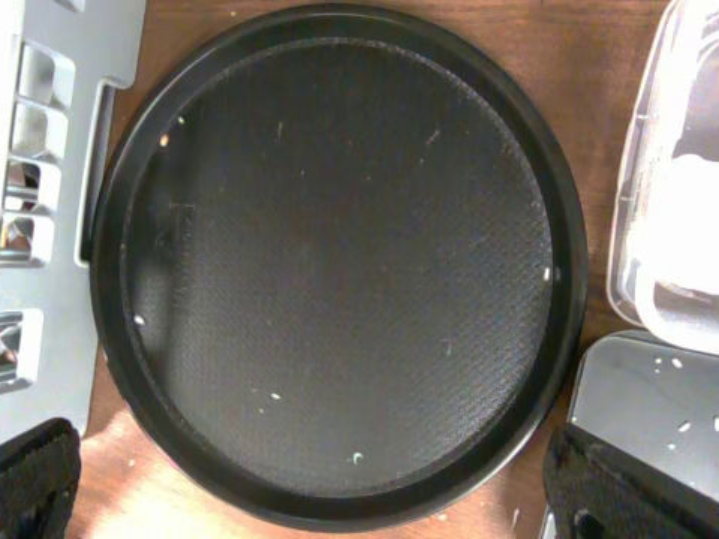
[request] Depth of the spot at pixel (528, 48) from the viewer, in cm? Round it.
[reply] ~32 centimetres.
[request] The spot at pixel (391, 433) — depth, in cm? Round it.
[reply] ~34 centimetres.
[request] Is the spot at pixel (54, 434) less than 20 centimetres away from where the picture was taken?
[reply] Yes.
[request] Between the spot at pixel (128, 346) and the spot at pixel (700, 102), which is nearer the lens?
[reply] The spot at pixel (700, 102).
